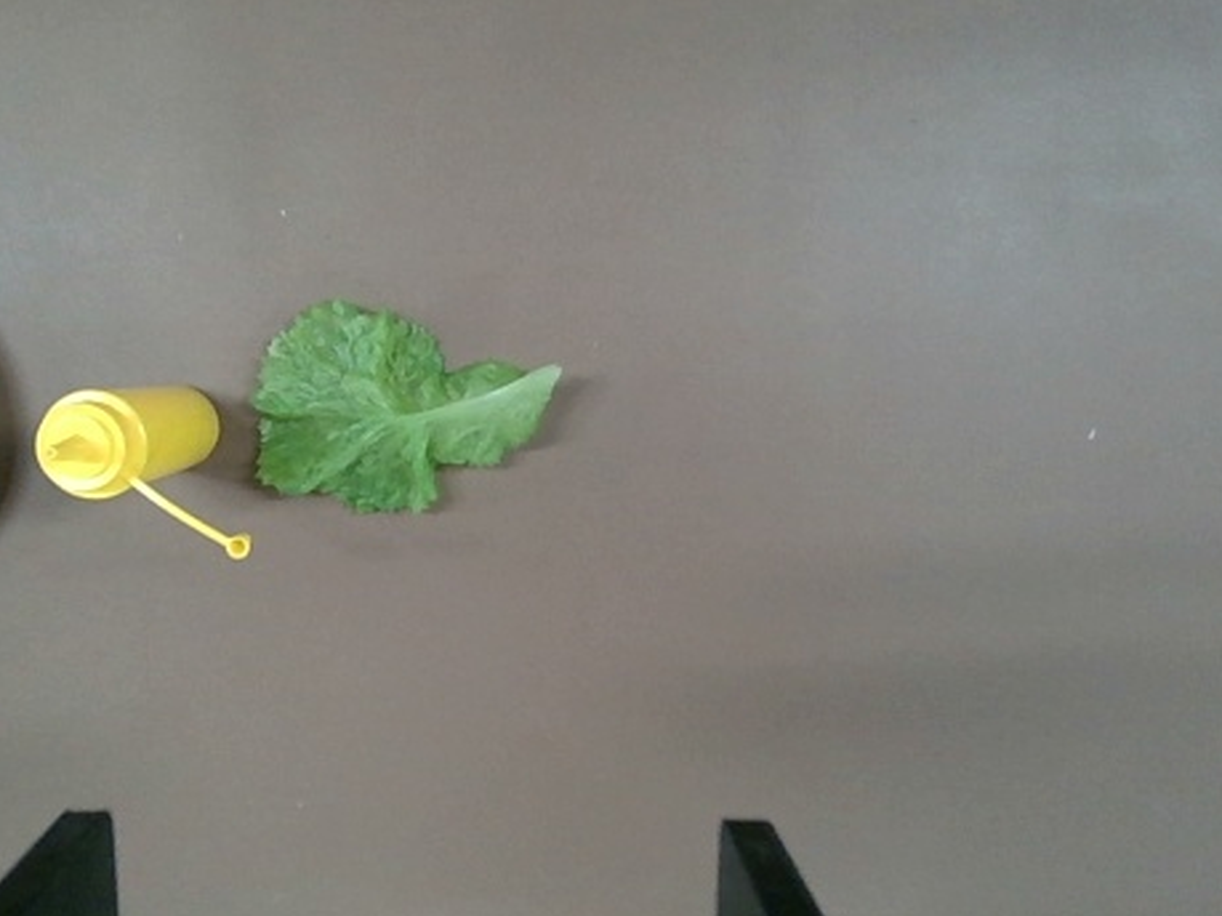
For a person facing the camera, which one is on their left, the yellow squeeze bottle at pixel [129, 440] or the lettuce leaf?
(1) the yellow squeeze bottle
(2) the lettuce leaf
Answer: (2)
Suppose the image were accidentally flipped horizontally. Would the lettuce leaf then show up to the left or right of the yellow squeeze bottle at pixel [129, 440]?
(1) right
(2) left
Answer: (2)
